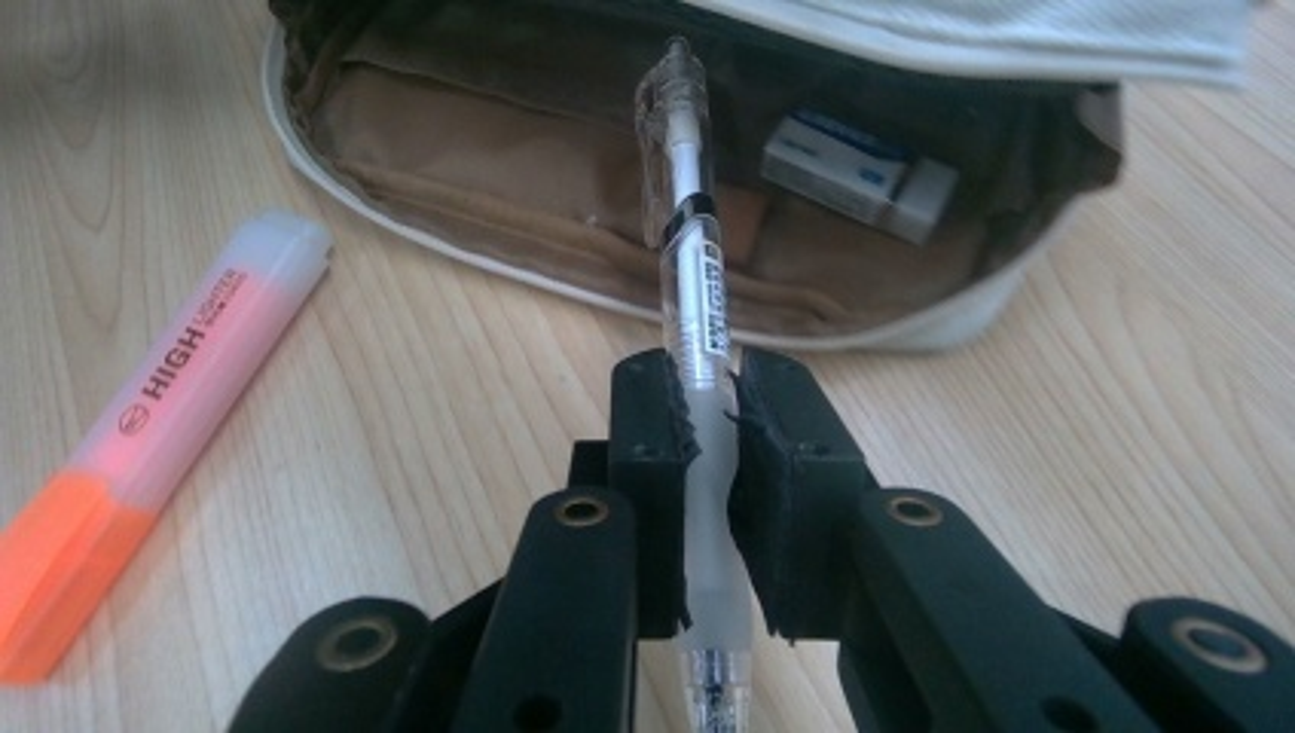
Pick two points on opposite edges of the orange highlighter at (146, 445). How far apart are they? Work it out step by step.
True span ≈ 2.4 cm
Edge pixels: (101, 414), (186, 472)
Span in pixels = √((186 − 101)² + (472 − 414)²) = 103 px
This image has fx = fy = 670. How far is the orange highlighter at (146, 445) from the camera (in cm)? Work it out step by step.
Distance from the camera = focal length × true span ÷ span in pixels = 670 × 2.4 ÷ 103 = 15.6 cm
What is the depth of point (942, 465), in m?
0.144
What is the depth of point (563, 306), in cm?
17.1
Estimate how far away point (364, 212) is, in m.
0.181
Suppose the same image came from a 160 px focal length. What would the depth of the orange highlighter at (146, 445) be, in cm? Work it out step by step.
Distance from the camera = focal length × true span ÷ span in pixels = 160 × 2.4 ÷ 103 = 3.7 cm
